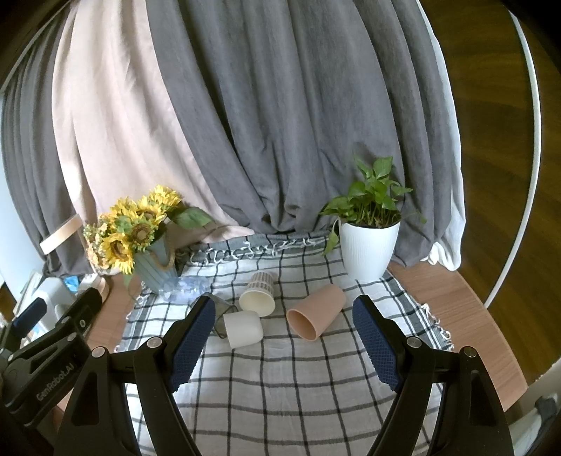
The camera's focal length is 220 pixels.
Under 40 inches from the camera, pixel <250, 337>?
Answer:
yes
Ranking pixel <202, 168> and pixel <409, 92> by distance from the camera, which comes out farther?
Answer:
pixel <202, 168>
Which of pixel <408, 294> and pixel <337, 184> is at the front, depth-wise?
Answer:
pixel <408, 294>
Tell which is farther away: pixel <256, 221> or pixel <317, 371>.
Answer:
pixel <256, 221>
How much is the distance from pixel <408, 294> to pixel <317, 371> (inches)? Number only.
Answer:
10.2
